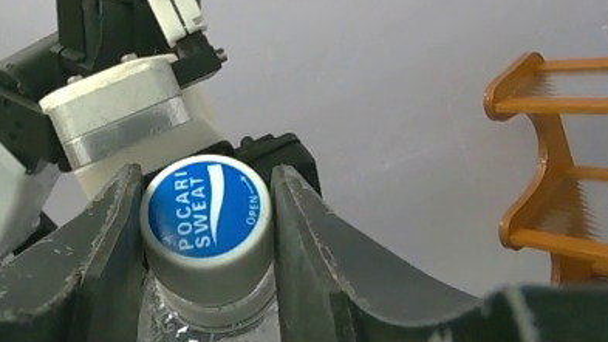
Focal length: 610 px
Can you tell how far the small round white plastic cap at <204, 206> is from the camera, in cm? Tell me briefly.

The small round white plastic cap at <204, 206> is at a depth of 13 cm.

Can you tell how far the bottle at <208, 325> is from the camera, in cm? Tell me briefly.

The bottle at <208, 325> is at a depth of 14 cm.

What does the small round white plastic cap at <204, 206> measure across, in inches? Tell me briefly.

The small round white plastic cap at <204, 206> has a width of 1 in.

